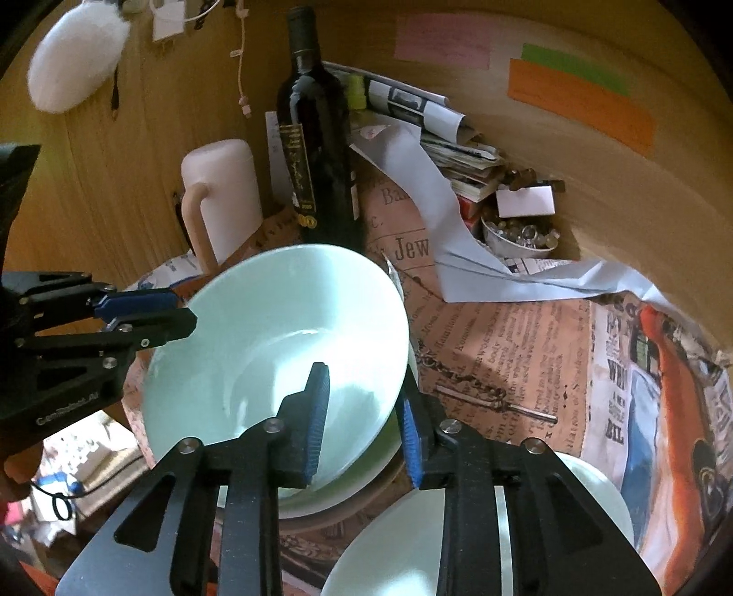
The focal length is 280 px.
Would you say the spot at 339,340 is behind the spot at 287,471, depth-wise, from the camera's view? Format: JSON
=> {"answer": true}
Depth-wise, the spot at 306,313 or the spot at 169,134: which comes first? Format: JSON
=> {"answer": "spot at 306,313"}
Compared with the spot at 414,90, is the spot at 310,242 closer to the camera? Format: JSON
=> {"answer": false}
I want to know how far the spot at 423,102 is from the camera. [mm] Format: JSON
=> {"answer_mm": 227}
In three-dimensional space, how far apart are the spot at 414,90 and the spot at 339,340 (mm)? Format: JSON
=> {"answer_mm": 256}
